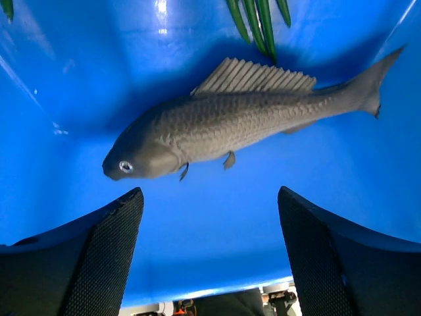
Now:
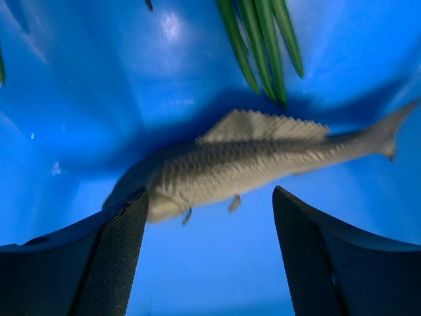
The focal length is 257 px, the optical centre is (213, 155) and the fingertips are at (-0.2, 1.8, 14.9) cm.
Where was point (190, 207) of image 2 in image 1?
[187, 161]
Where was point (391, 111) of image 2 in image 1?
[374, 63]
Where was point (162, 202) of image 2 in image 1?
[160, 153]
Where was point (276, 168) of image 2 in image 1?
[268, 121]
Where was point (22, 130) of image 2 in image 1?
[26, 84]
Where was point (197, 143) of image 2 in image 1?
[192, 94]
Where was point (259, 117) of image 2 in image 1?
[251, 67]
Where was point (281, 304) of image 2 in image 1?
[275, 254]
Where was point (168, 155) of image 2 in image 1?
[165, 105]
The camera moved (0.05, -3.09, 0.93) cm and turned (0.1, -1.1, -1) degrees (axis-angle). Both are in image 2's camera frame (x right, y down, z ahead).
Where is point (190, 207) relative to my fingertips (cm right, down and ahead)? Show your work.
In image 1: (187, 161)
Lens distortion: small
Corrected for the turn = (187, 161) rotated by (-0.1, 1.1, 1) degrees = (192, 161)
Parallax in y = 161 - 207 = -46 px
Pixels from centre = 161 - 155 = 6 px
Depth = (focal length * move down - pixels from centre * move ahead) / parallax = (257 * (-3.09) - 6 * 0.93) / (-46) = (-794.13 - 5.58) / (-46) = -799.71 / (-46) = 17.4 cm
Right of the camera = (x - centre x) * depth / focal length = (190 - 213) * 17.4 / 257 = -1.6 cm
Down from the camera = (y - centre y) * depth / focal length = (207 - 155) * 17.4 / 257 = 3.5 cm
From the fingertips = (right, down, depth) - fingertips = (-1.6, 3.5, 17.4) - (-0.2, 1.8, 14.9) = (-1.4, 1.7, 2.5) cm
Between the fingers? no
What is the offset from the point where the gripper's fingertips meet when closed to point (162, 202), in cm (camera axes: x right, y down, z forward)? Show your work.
In image 1: (160, 153)
Lens distortion: small
Corrected for the turn = (160, 153) rotated by (-0.1, 1.1, 1) degrees = (165, 153)
Parallax in y = 153 - 202 = -49 px
Pixels from centre = 153 - 155 = -2 px
Depth = (focal length * move down - pixels from centre * move ahead) / parallax = (257 * (-3.09) - (-2) * 0.93) / (-49) = (-794.13 - (-1.86)) / (-49) = -792.27 / (-49) = 16.2 cm
Right of the camera = (x - centre x) * depth / focal length = (162 - 213) * 16.2 / 257 = -3.2 cm
Down from the camera = (y - centre y) * depth / focal length = (202 - 155) * 16.2 / 257 = 3.0 cm
From the fingertips = (right, down, depth) - fingertips = (-3.2, 3.0, 16.2) - (-0.2, 1.8, 14.9) = (-3.0, 1.2, 1.3) cm
Between the fingers? maybe
